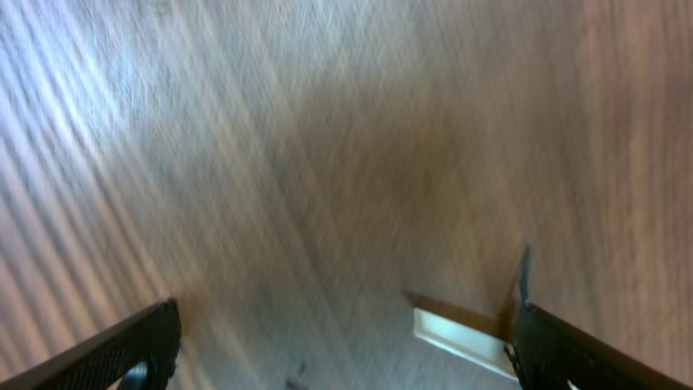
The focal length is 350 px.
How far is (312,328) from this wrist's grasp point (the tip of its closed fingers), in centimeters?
0.9

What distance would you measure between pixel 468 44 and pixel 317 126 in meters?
0.040

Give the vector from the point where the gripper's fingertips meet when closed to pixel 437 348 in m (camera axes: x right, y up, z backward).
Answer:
(0.027, -0.010, -0.004)

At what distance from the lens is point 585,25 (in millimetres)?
81

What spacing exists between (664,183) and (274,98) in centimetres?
10.2

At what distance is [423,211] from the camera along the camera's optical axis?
0.293 ft

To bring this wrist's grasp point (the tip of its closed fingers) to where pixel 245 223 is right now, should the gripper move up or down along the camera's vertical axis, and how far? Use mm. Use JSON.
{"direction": "up", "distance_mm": 27}

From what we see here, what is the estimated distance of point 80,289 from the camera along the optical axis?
91mm

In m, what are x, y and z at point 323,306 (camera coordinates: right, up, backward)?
(-0.007, -0.030, -0.094)

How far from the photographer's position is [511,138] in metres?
0.086

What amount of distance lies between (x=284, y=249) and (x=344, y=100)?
0.040m

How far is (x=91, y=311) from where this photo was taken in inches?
3.65

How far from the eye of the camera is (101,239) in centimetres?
8.8

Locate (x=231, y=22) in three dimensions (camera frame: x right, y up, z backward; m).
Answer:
(-0.026, 0.038, -0.077)

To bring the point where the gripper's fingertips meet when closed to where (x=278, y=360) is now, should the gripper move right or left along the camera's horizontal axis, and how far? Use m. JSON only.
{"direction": "left", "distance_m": 0.018}

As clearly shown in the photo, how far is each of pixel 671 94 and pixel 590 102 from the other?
20 mm

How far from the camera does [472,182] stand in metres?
0.088

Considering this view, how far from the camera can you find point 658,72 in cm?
8.4

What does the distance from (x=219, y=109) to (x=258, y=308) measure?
2.04 inches

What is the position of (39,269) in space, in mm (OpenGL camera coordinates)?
(-79, -19, -89)

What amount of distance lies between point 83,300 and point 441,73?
0.108 metres

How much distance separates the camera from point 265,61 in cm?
8.0
